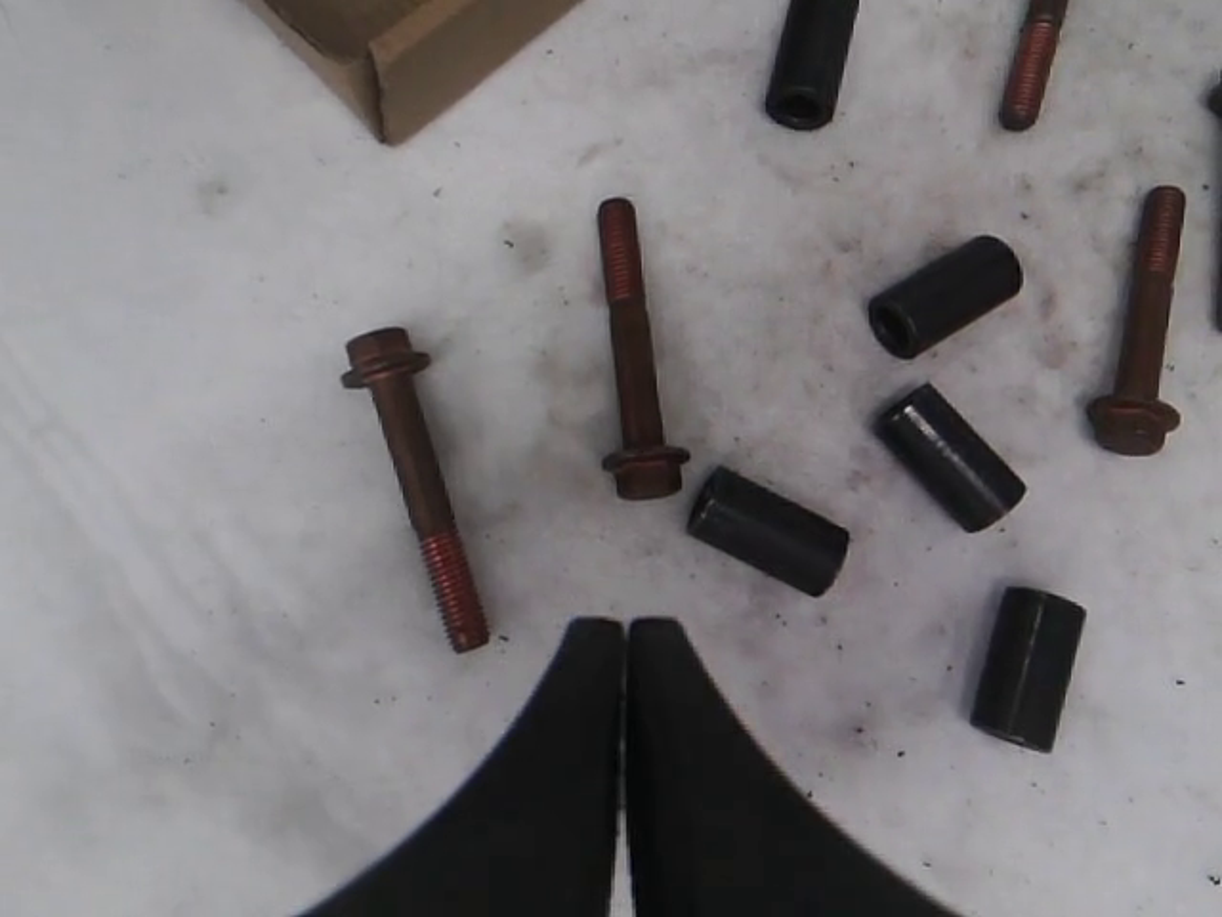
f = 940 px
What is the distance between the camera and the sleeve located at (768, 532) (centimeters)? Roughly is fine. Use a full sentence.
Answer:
The depth of the sleeve located at (768, 532) is 21 centimeters.
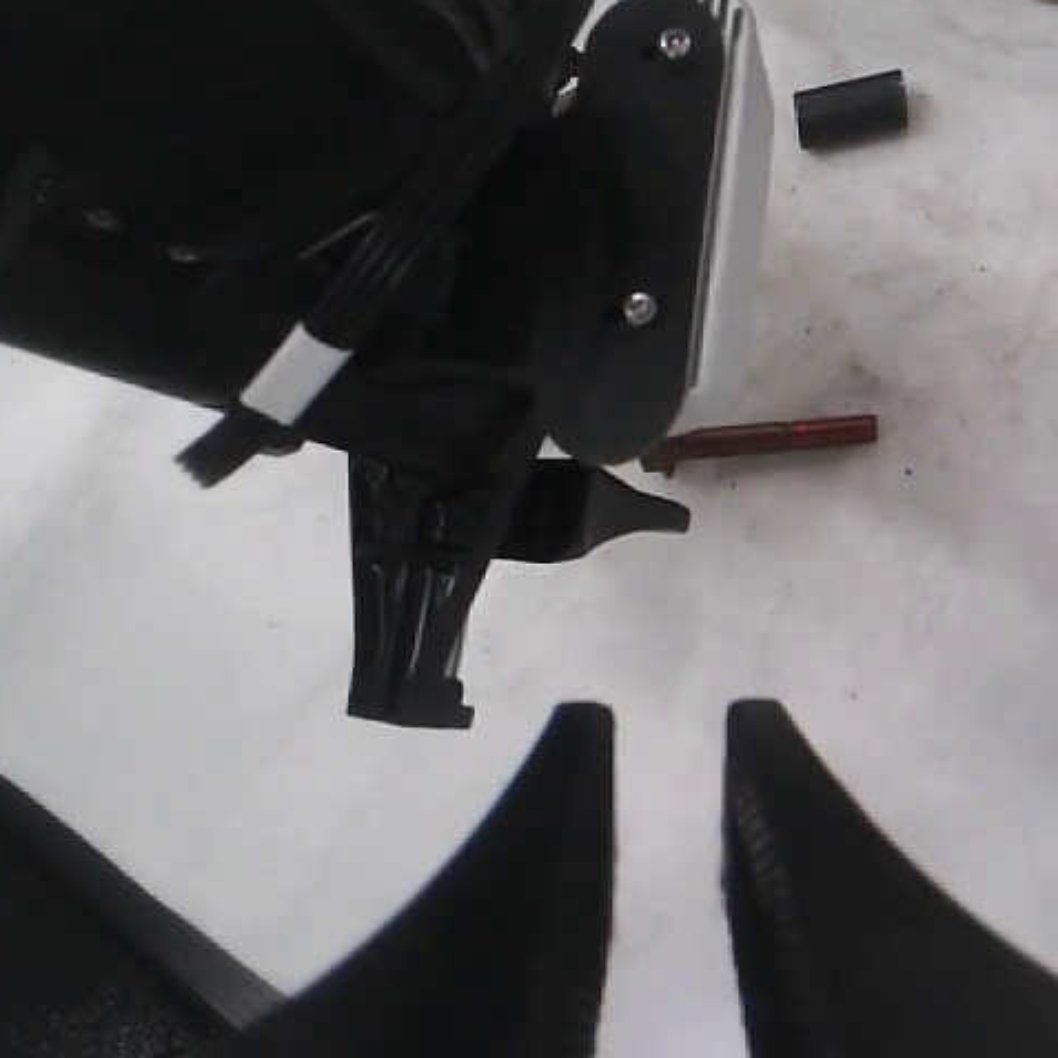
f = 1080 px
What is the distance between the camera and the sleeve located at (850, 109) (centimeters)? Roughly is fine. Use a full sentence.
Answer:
The depth of the sleeve located at (850, 109) is 33 centimeters.
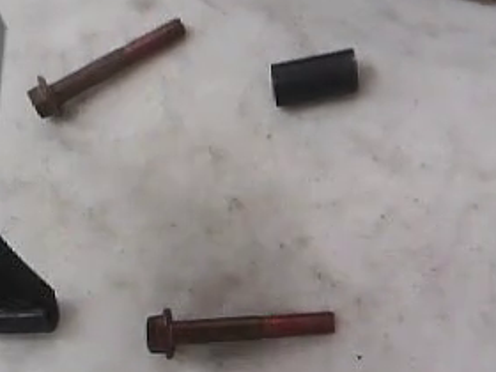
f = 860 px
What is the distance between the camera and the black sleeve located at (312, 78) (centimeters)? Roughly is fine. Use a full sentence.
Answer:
The depth of the black sleeve located at (312, 78) is 35 centimeters.
